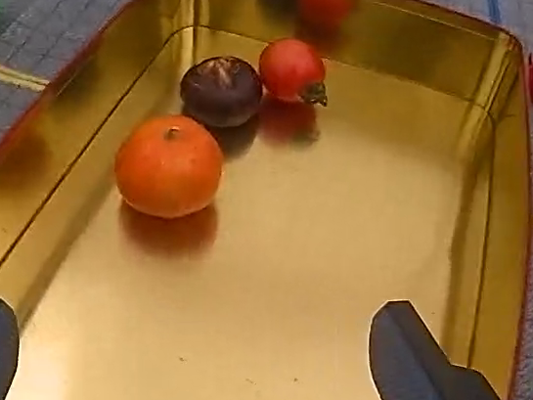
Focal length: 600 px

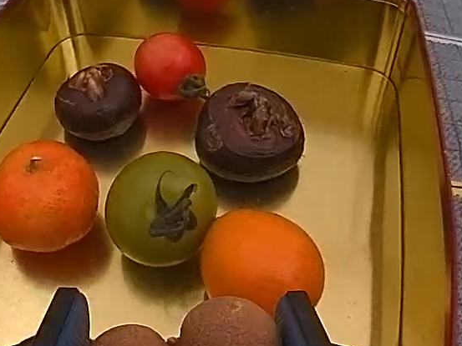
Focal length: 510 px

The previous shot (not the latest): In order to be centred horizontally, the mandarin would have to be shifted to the right.
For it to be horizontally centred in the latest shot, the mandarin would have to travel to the right.
